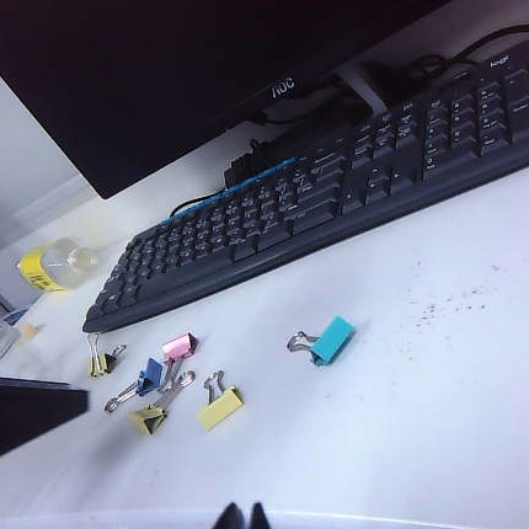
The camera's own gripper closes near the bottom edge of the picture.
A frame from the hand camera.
the blue clip at (150, 375) camera depth ... 398 mm.
the pink clip at (183, 345) distance to camera ... 404 mm.
the blue clip at (150, 375) left-right relation to gripper ... Left.
the pink clip at (183, 345) lateral offset from the jaws ... Left by 81 mm.
